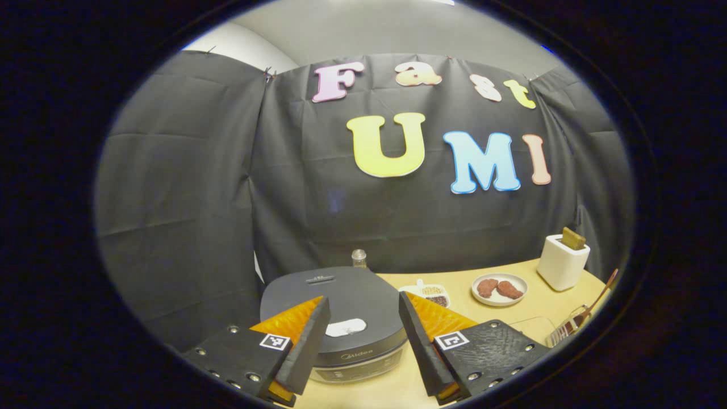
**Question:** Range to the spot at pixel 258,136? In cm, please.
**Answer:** Around 82.4 cm.

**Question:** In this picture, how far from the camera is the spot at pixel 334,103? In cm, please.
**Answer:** Around 78.2 cm.

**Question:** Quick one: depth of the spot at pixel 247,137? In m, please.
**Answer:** Around 0.796 m.

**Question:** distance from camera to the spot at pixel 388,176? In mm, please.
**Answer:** Around 754 mm.

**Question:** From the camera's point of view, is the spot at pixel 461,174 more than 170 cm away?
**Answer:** No.

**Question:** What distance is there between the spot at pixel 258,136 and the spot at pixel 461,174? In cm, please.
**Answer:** Around 106.8 cm.

